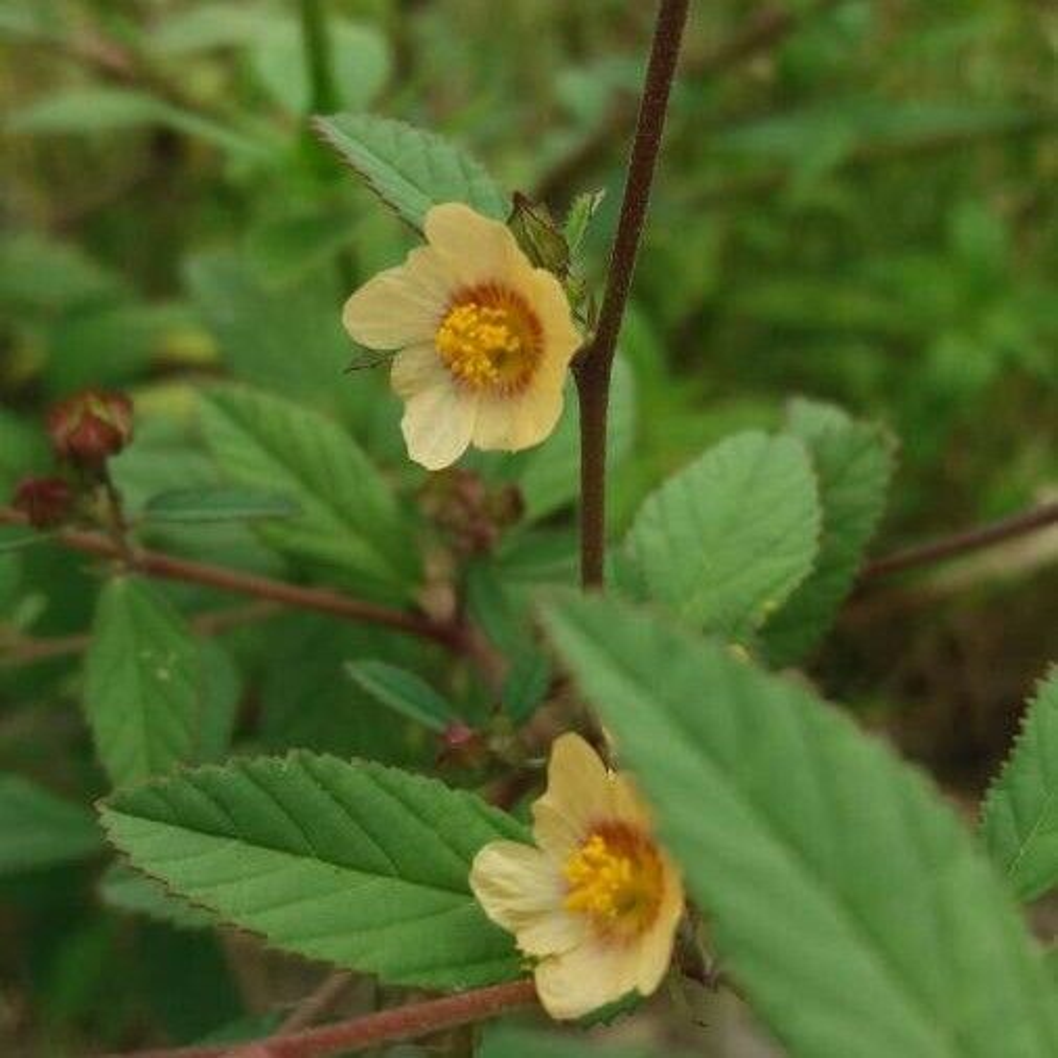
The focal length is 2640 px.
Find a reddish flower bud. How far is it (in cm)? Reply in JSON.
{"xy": [90, 427], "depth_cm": 22.2}
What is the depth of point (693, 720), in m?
0.147
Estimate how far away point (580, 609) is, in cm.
14.8
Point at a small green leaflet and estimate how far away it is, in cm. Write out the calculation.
Position in the image: (327, 862)
Edge pixels: (109, 799), (511, 941)
Size in pixels = √((511 − 109)² + (941 − 799)²) = 426 px
Actual size ≈ 3.0 cm
Distance = focal length × actual size ÷ size in pixels = 2640 × 3.0 ÷ 426 = 18.6 cm
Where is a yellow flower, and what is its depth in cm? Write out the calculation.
Position in the image: (584, 887)
Edge pixels: (567, 734), (599, 1006)
Size in pixels = √((599 − 567)² + (1006 − 734)²) = 274 px
Actual size ≈ 1.9 cm
Distance = focal length × actual size ÷ size in pixels = 2640 × 1.9 ÷ 274 = 18.3 cm
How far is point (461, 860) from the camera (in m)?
0.189
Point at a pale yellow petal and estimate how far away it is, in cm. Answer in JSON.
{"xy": [661, 933], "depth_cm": 17.2}
